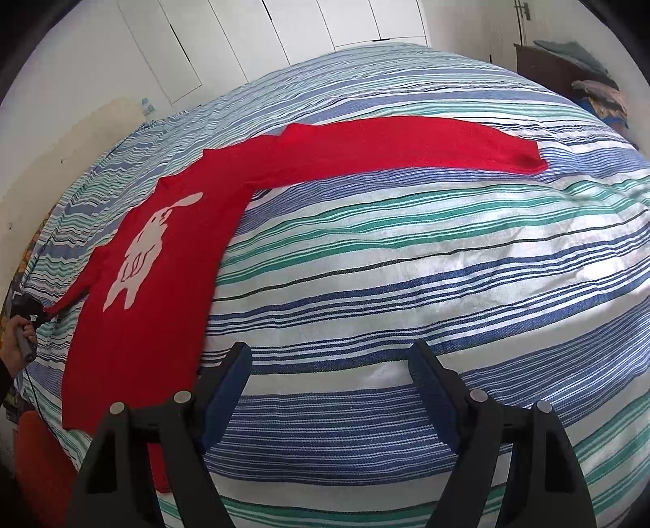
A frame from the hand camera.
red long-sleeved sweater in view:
1.
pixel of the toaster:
No toaster in this image.
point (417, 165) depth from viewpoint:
20 cm.
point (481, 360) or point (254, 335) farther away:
Point (254, 335).
